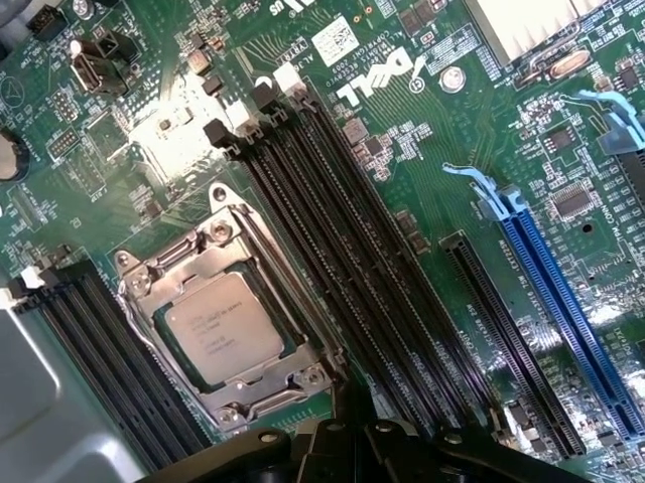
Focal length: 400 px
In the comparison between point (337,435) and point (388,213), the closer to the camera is point (337,435).
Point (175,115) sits 15.4 centimeters from the camera.
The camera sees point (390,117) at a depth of 13.7 centimeters.
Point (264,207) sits 15.4 centimeters from the camera.
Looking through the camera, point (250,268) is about 15.5 centimeters away.
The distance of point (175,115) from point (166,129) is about 0.7 centimeters.
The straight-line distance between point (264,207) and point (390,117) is 5.7 centimeters.
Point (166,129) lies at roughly 15.6 centimeters from the camera.
